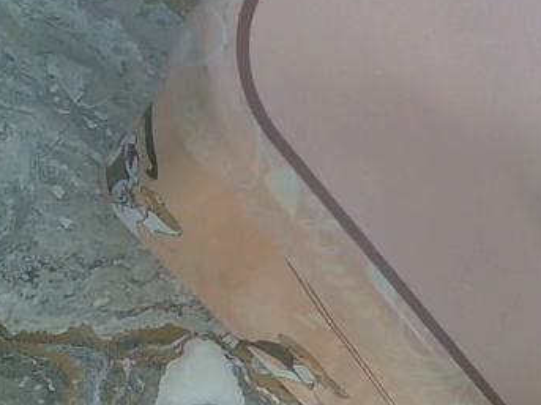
Looking at this photo, what's the depth of point (32, 396)? Answer: 13.3 cm
I'd like the distance from the camera to point (177, 386). Answer: 14.5 cm
Now determine: point (478, 85) or point (155, 325), which is farther from the camera? Answer: point (155, 325)
Answer this for the image: point (100, 144) closer to the camera than point (466, 360)? Answer yes or no. Answer: no
I want to know how far point (426, 383) is from the camera. Answer: 7.6 cm
What distance is there between point (155, 325) and point (100, 144)? Answer: 4.3 cm
